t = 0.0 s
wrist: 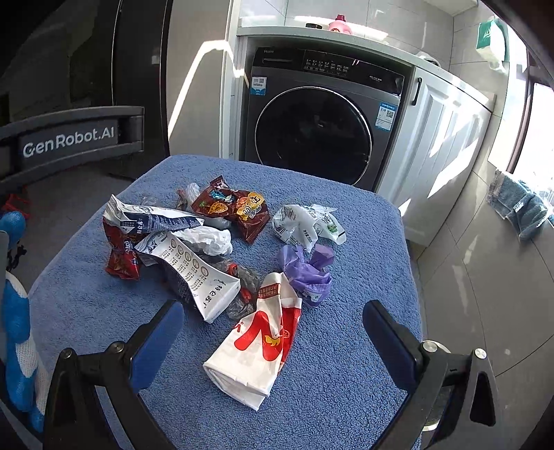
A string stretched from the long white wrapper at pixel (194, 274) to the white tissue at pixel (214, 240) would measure 44 millimeters.
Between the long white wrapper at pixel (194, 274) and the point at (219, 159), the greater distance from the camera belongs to the point at (219, 159).
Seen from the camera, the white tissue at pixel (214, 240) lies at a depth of 236 millimeters.
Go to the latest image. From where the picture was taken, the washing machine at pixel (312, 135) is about 752 millimeters away.
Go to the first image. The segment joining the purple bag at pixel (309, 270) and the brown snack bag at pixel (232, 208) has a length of 149 millimeters.
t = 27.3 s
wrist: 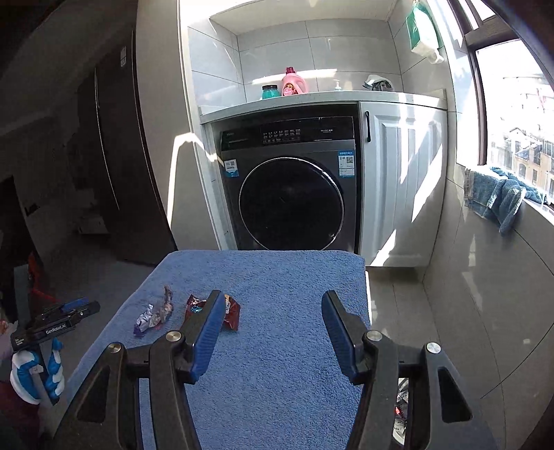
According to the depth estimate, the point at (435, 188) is 721 millimeters from the camera.
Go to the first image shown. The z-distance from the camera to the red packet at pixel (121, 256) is 222 millimeters.
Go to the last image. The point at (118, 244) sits 1559 millimeters from the camera.
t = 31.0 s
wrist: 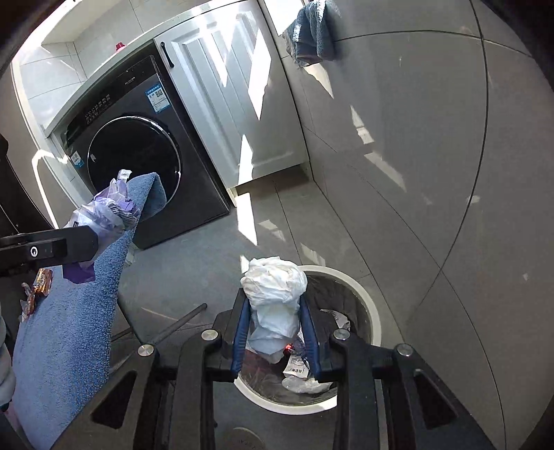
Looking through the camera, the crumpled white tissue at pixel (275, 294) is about 104 millimeters away.
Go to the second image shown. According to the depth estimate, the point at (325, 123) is 727 millimeters from the camera.
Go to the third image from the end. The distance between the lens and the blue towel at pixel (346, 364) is 189 millimeters.
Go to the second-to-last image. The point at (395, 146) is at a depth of 701 millimeters.
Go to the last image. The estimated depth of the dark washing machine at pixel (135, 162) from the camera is 706 millimeters.
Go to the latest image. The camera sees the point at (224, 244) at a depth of 884 millimeters.
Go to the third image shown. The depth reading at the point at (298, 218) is 861 millimeters.
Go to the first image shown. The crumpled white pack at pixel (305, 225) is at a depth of 287 millimeters.
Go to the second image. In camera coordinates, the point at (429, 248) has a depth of 868 millimeters.
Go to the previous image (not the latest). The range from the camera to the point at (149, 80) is 699 millimeters.
